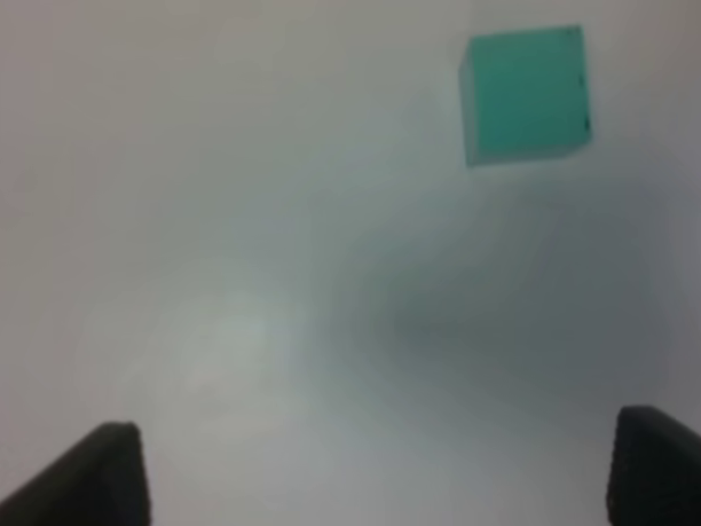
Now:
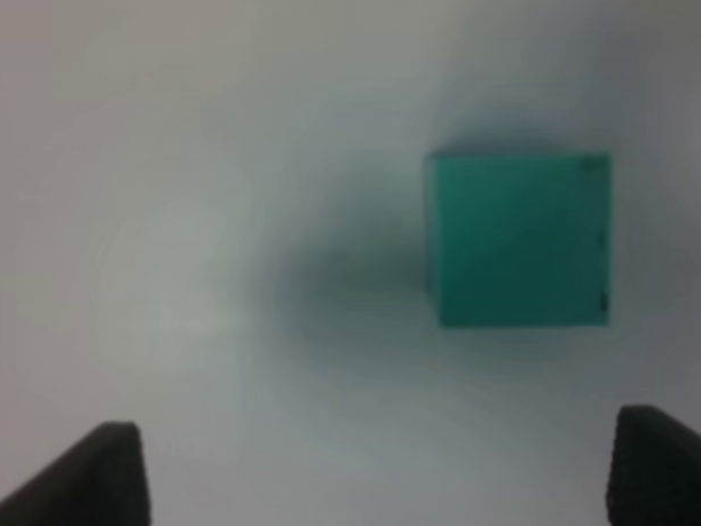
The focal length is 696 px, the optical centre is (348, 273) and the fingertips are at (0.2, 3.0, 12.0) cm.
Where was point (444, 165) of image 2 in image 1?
[475, 42]
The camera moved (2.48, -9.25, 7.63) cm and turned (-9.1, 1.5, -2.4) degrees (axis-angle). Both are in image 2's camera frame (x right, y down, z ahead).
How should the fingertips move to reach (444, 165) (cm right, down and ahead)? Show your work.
In image 1: (475, 42)
Lens distortion: small
Corrected for the turn = (475, 42) rotated by (9.1, -1.5, 2.4) degrees = (477, -81)
Shift in y = -81 - 165 = -246 px
Pixels from centre = -81 - 273 = -354 px
Depth = (focal length × move down - pixels from centre × move ahead) / shift = (696 × (-9.25) - (-354) × 7.63) / (-246) = (-6438 - (-2701.02)) / (-246) = -3736.98 / (-246) = 15.2 cm
Right of the camera = (x - centre x) × depth / focal length = (444 - 348) × 15.2 / 696 = 2.1 cm
Down from the camera = (y - centre y) × depth / focal length = (165 - 273) × 15.2 / 696 = -2.4 cm
Offset = (right, down, depth) - fingertips = (2.1, -2.4, 15.2) - (0.2, 3.0, 12.0) = (1.9, -5.4, 3.2) cm
Between the fingers? no
